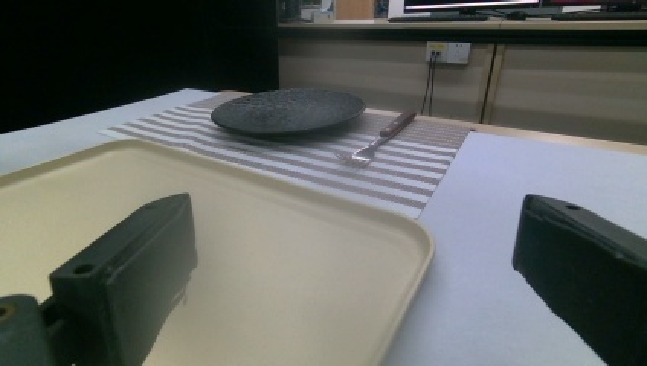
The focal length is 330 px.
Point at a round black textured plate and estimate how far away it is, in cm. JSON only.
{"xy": [289, 110], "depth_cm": 48.9}
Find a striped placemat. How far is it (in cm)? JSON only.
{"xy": [394, 185], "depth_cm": 29.5}
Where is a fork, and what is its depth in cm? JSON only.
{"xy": [360, 157], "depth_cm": 35.0}
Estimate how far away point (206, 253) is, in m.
0.217
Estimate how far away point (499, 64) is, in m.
1.327
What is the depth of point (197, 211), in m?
0.263
